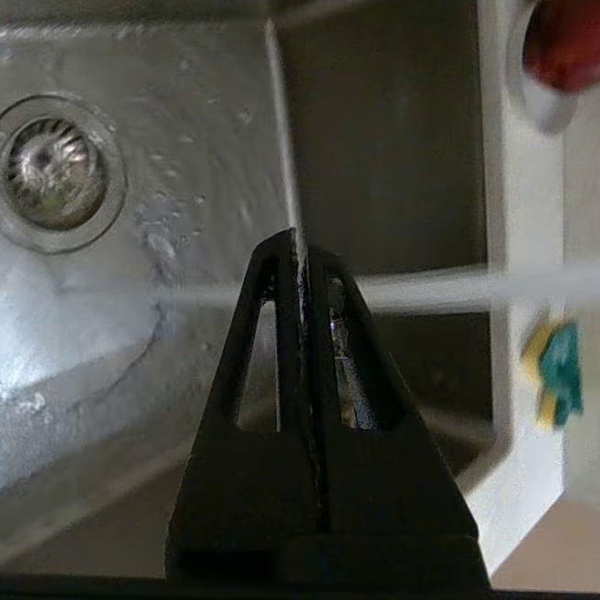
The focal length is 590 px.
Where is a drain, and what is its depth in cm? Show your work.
Location: (50, 157)
Edges: (32, 98), (70, 250)
Size in pixels = √((70 − 32)² + (250 − 98)²) = 157 px
Actual size ≈ 12.0 cm
Distance from the camera = focal length × actual size / size in pixels = 590 × 12.0 / 157 = 45.1 cm
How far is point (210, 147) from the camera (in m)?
0.563
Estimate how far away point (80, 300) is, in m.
0.494
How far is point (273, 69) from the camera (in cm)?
60.5
